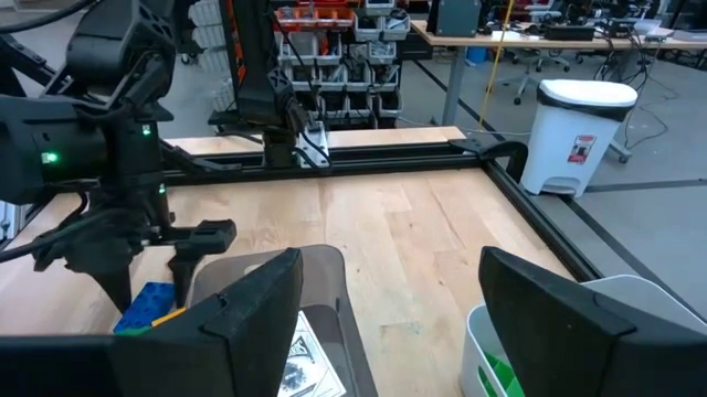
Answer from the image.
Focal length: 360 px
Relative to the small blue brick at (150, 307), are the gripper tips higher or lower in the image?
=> The gripper tips are higher in the image.
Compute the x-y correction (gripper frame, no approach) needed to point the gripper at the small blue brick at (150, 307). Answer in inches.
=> Move the gripper 8.8 inches to the left and 7.0 inches down.
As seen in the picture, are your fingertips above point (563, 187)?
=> No.
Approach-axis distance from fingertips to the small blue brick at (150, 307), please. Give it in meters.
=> 0.209 meters or so.
